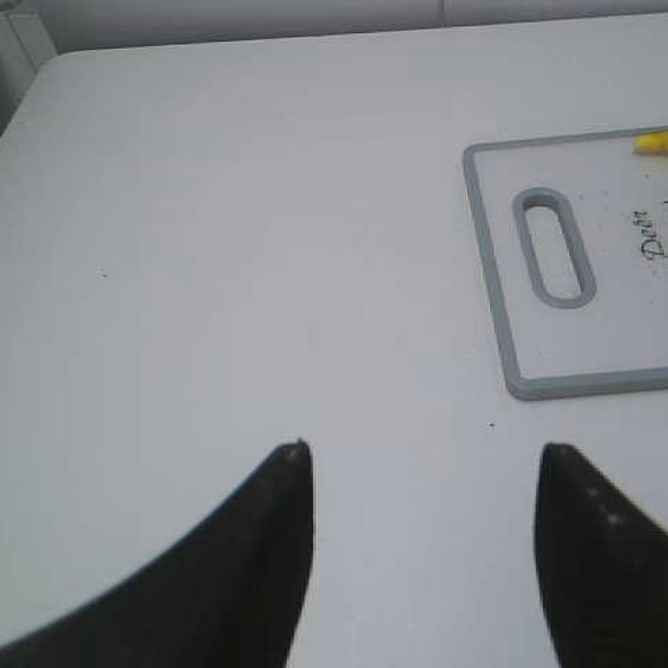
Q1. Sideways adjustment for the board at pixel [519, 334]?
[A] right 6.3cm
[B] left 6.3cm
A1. A

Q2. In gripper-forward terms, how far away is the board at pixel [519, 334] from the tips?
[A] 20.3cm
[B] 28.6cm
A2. B

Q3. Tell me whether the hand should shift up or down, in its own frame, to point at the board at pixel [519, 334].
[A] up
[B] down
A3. B

